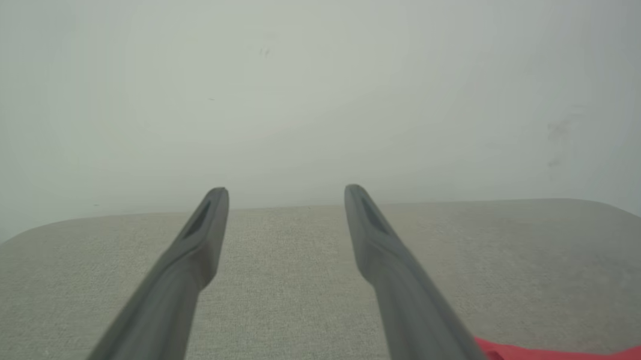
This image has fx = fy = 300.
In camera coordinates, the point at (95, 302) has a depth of 28.3 centimetres.
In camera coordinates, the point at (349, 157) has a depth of 66.9 centimetres.
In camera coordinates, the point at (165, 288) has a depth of 6.8 centimetres.
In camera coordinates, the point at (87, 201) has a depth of 60.7 centimetres.
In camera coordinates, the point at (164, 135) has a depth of 58.2 centimetres.
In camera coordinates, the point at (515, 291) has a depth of 33.2 centimetres.
